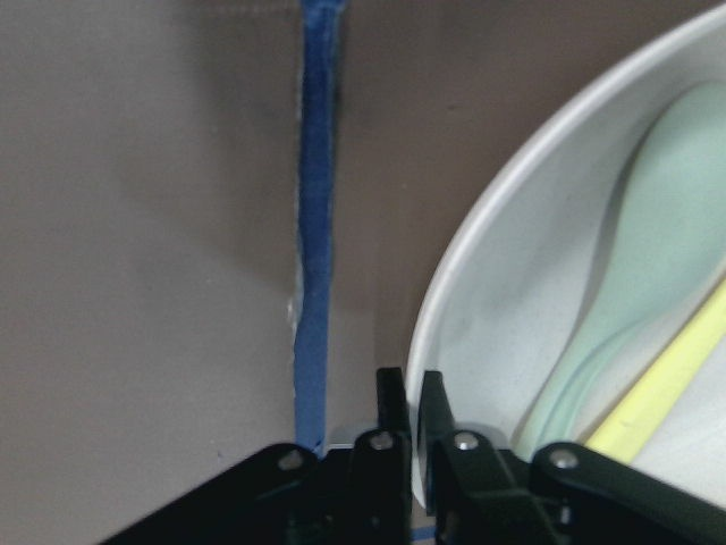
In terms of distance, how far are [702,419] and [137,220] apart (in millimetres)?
223

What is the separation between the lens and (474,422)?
0.19 m

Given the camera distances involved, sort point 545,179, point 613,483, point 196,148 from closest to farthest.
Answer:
1. point 613,483
2. point 196,148
3. point 545,179

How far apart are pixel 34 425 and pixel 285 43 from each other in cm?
12.6

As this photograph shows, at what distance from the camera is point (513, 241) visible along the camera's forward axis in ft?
0.50

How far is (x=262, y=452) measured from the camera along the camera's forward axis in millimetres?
106

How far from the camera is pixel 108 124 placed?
0.11 m

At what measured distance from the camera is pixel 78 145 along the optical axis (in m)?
0.11

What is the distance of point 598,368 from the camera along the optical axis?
0.19 metres

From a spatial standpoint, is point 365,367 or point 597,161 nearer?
point 597,161

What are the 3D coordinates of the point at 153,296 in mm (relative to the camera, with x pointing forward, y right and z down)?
(135, -56, 7)

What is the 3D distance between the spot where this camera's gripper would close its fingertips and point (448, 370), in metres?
0.02

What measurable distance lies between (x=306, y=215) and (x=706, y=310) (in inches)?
5.62

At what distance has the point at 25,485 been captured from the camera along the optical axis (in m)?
0.16

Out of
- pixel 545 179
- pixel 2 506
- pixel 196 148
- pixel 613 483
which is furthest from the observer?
pixel 2 506

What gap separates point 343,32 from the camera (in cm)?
11.0

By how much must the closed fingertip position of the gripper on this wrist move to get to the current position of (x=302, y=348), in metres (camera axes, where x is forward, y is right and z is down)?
(-0.004, -0.032, -0.016)

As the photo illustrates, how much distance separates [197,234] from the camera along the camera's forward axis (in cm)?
12.8

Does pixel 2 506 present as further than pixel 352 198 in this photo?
Yes

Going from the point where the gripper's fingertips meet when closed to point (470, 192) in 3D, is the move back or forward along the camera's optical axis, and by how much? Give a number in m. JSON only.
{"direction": "back", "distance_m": 0.021}

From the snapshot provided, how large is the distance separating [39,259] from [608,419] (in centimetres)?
19.8

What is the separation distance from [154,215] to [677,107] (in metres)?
0.14

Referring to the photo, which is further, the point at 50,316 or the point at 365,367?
the point at 365,367

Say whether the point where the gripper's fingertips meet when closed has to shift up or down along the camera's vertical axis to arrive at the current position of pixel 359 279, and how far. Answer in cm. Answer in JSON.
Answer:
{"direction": "up", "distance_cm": 3.6}

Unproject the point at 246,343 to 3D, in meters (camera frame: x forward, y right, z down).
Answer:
(0.150, -0.035, 0.021)

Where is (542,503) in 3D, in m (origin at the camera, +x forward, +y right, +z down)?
(0.098, 0.031, 0.043)

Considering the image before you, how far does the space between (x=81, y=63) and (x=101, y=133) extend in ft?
0.05
